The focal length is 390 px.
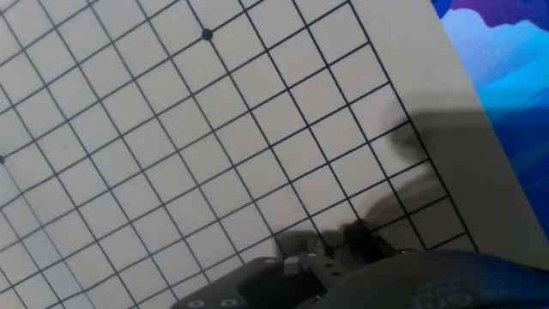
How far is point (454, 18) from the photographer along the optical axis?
7.57 inches

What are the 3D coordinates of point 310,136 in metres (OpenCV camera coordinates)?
(0.016, -0.010, 0.210)

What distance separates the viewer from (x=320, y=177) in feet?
0.700

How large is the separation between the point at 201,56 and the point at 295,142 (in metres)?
0.069

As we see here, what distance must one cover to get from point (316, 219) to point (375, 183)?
0.125 ft

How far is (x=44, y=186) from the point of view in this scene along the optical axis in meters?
0.231

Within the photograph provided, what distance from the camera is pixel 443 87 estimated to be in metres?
0.199

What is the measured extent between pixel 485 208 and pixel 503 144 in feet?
0.114

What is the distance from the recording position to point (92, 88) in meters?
0.218

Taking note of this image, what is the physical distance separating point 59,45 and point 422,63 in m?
0.195

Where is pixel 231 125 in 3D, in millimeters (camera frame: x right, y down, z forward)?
(-27, -17, 214)

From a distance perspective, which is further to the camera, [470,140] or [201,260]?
[201,260]

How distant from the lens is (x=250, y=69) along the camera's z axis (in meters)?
0.207

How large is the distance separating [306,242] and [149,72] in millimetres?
129

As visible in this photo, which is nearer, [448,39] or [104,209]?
[448,39]

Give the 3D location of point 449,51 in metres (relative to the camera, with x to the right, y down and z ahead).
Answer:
(0.085, -0.053, 0.195)

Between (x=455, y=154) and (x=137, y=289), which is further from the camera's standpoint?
(x=137, y=289)

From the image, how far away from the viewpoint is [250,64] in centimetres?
20.7

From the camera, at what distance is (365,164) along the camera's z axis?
210mm

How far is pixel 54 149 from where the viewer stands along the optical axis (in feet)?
0.741

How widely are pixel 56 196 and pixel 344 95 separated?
178 millimetres
